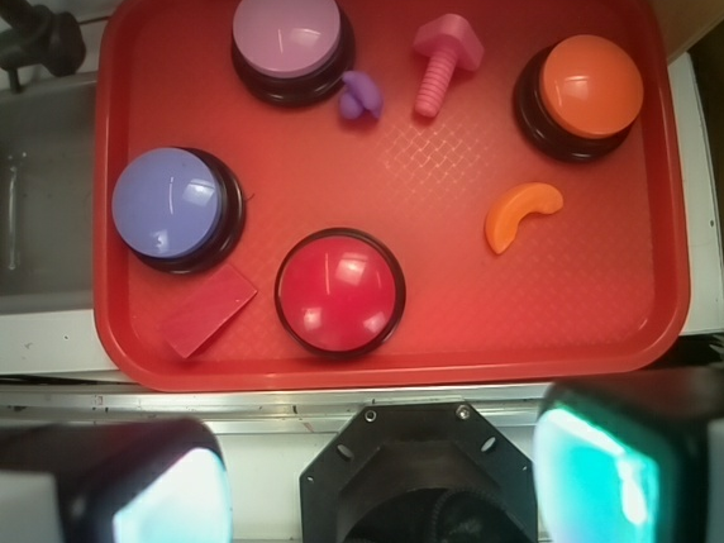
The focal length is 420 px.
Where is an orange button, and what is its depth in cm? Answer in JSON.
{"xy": [581, 91], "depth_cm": 26.6}
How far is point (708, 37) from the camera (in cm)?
29.6
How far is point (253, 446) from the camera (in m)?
0.285
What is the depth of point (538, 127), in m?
0.284
